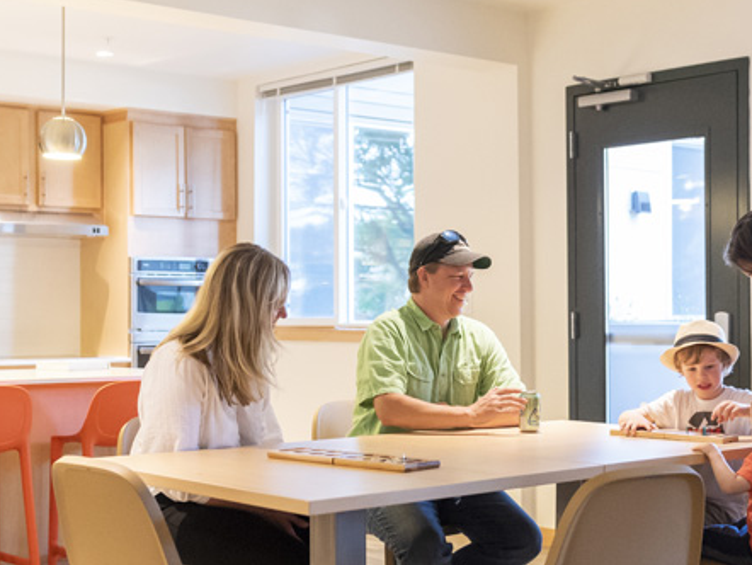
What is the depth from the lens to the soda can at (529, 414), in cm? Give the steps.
Edges: (530, 391), (529, 433)
Physical span across the line of sight: about 11.4 cm
Apparent span = sqrt((530 - 529)^2 + (433 - 391)^2) = 42 px
Focal length: about 1270 px
Depth = focal length * physical span / apparent span = 1270 * 11.4 / 42 = 344.7 cm
